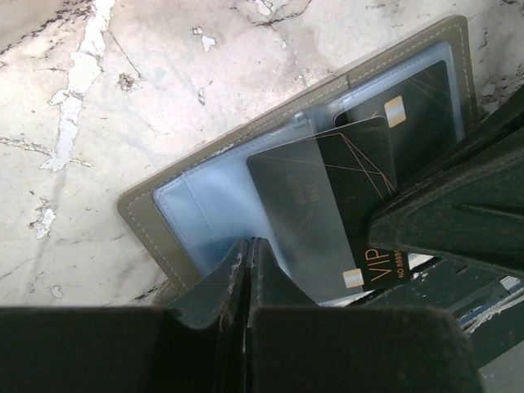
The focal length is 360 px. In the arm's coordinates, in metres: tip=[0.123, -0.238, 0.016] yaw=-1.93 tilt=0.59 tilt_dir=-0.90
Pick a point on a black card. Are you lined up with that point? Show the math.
Black card: pixel (322, 176)
Spot straight below the gripper: (246, 236)
Gap right in the image ≈ 0.030 m
Gap up in the image ≈ 0.029 m
Image right, in the arm's axes = (cos(yaw), sin(yaw)) = (cos(-1.93), sin(-1.93)) = (-0.352, -0.936)
Image up, in the arm's axes = (-sin(yaw), cos(yaw)) = (0.936, -0.352)
Move = gap right × image right + gap up × image up = 0.030 × (-0.352, -0.936) + 0.029 × (0.936, -0.352) = (0.017, -0.038) m
Target = tip + move = (0.123, -0.238) + (0.017, -0.038) = (0.140, -0.276) m
Distance to move = √(0.017² + (-0.038)²) = 0.042 m
Lined up (within 0.02 m)? 0.042 ≥ 0.02, so no
